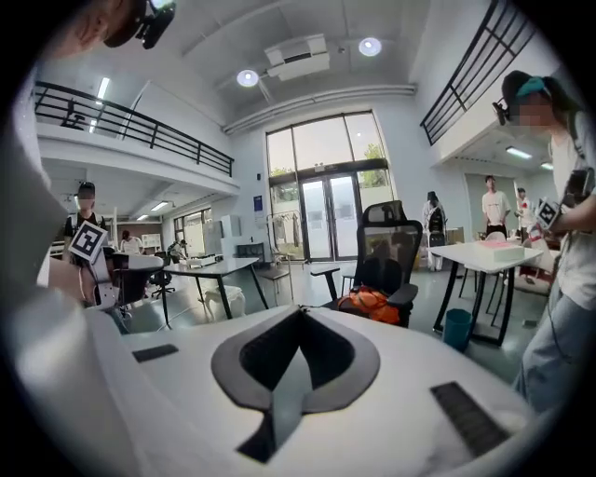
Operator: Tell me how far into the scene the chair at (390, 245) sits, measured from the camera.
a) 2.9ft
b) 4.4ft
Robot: a
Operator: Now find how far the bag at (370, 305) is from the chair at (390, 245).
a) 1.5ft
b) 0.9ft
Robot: a
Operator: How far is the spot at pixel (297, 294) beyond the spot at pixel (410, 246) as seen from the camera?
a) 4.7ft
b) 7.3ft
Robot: a
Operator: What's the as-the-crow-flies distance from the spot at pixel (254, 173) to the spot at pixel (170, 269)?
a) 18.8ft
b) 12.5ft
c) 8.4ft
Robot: b
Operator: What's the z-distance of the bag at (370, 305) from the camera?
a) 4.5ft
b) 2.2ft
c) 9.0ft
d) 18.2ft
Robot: b
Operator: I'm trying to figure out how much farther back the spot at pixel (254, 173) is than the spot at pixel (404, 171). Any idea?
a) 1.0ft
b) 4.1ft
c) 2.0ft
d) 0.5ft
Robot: b
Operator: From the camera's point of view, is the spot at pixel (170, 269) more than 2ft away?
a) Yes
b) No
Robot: a
